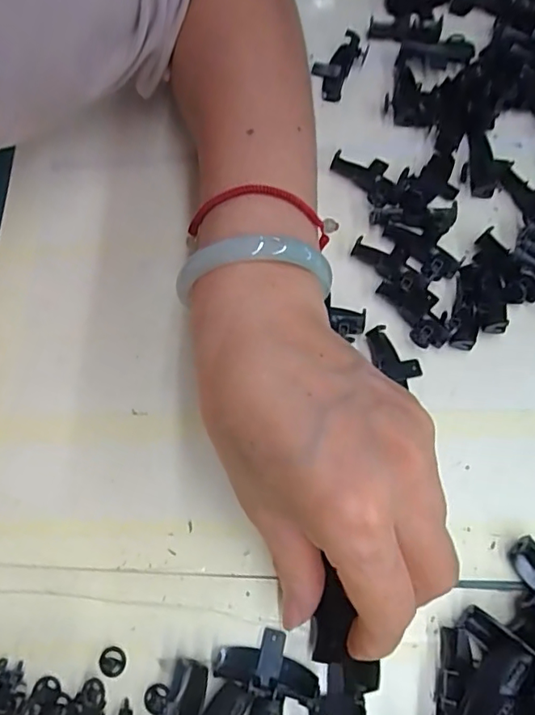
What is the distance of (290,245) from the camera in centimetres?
19.3

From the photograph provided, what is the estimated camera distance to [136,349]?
26.4 centimetres

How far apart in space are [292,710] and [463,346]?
17.3cm

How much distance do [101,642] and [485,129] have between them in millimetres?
314

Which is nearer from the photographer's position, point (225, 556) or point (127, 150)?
point (225, 556)

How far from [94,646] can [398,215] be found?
0.243m

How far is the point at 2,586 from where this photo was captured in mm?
227

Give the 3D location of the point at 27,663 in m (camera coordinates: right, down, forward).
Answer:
(-0.098, 0.125, 0.216)

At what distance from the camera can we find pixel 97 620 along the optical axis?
0.726ft

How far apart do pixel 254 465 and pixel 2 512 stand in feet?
0.451

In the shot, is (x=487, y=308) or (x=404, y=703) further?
(x=487, y=308)

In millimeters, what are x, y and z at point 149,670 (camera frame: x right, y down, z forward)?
(-48, 128, 216)

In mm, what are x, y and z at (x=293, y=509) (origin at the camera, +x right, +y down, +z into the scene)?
(8, 46, 160)

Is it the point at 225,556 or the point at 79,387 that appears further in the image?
the point at 79,387

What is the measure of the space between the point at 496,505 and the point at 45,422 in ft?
0.685

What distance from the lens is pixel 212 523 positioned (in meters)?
0.235

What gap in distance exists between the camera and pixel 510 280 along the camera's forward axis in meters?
0.265

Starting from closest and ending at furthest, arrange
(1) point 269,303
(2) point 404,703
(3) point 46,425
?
1. (1) point 269,303
2. (2) point 404,703
3. (3) point 46,425

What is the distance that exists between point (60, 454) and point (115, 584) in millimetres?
64

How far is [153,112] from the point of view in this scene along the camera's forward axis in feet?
0.959

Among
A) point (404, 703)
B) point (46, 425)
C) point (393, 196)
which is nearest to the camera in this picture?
point (404, 703)

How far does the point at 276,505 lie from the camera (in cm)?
16.9

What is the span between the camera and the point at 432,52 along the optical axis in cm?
30.7
